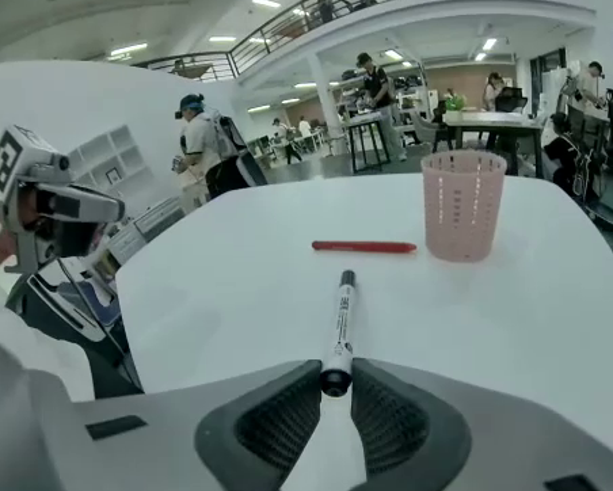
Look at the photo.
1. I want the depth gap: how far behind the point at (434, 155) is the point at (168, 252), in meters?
My estimate is 0.37 m.
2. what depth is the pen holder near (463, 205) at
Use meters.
I'd estimate 0.15 m.
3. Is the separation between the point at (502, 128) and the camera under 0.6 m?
No
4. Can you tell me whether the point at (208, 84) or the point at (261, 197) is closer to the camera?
The point at (261, 197) is nearer.
